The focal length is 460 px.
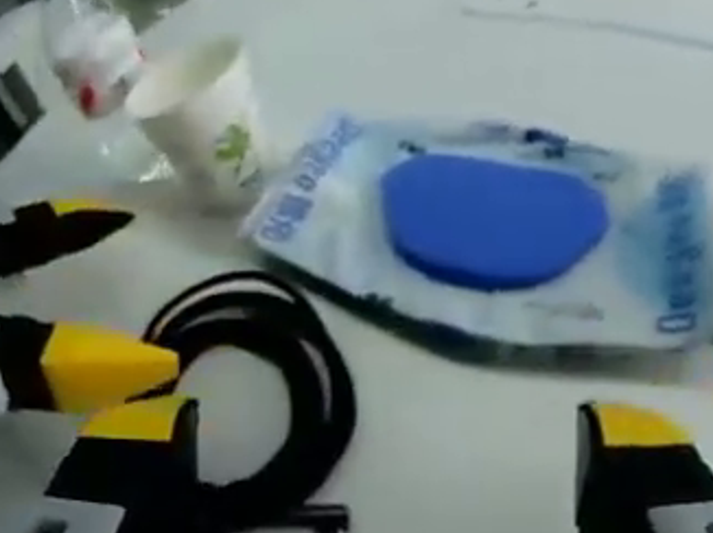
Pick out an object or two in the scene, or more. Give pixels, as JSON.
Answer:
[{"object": "cable coil", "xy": [265, 381]}]

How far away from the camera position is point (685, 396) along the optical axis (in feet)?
0.467

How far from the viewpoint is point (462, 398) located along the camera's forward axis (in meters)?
0.169

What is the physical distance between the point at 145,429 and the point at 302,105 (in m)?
0.266

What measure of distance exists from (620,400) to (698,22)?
1.149 feet

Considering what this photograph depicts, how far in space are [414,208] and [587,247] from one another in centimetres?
8.0

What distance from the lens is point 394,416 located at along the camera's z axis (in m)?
0.172

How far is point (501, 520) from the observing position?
5.45 inches

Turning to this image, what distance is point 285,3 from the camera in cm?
45.9

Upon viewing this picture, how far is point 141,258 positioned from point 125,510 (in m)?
0.211

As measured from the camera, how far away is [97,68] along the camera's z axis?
227mm

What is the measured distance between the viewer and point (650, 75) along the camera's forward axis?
0.832ft

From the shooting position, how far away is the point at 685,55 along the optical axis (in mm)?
258

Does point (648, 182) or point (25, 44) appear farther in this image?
point (25, 44)

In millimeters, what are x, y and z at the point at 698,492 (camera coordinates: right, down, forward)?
(65, 48, 65)

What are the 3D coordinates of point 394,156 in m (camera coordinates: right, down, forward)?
(0.020, -0.059, 0.243)

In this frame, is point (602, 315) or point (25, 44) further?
point (25, 44)

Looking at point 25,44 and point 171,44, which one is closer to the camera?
point 171,44
